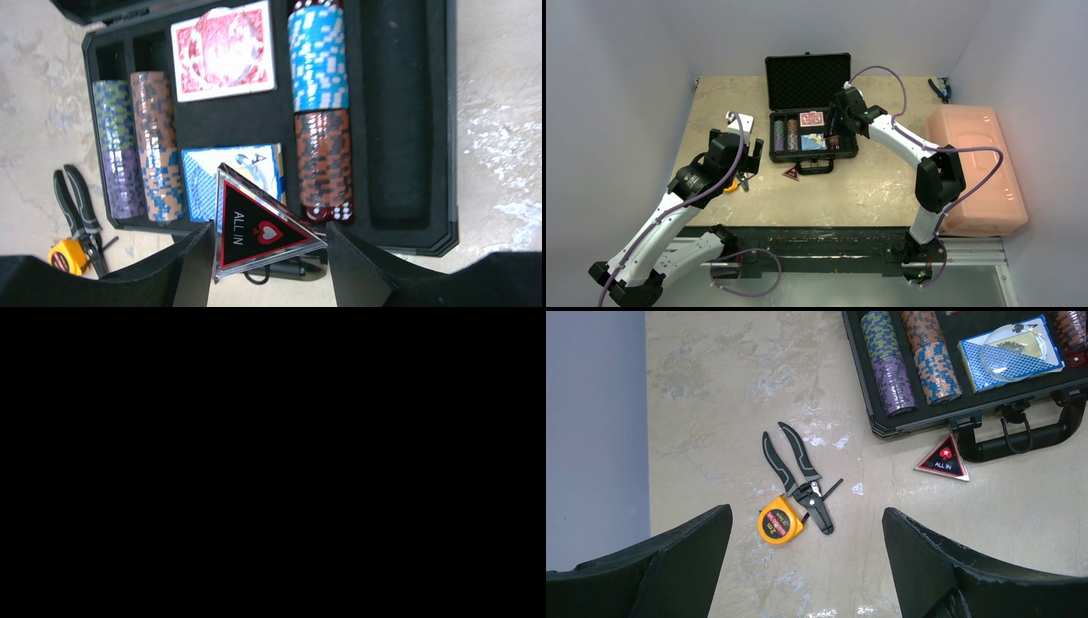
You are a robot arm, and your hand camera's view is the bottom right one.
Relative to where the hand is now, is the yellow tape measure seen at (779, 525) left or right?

left

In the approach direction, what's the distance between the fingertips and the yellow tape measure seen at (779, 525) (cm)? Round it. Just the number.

11

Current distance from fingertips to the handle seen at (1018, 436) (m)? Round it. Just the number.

0.31

